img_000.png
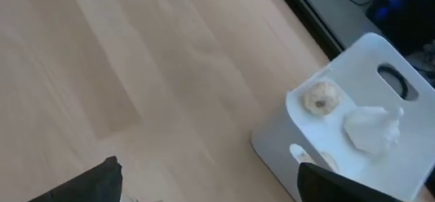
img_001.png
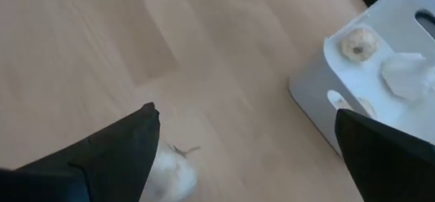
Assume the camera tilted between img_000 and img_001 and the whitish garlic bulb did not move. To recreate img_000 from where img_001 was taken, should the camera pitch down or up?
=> up
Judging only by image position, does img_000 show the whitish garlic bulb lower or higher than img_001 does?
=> lower
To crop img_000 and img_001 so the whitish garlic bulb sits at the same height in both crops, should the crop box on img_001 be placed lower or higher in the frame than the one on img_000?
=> higher
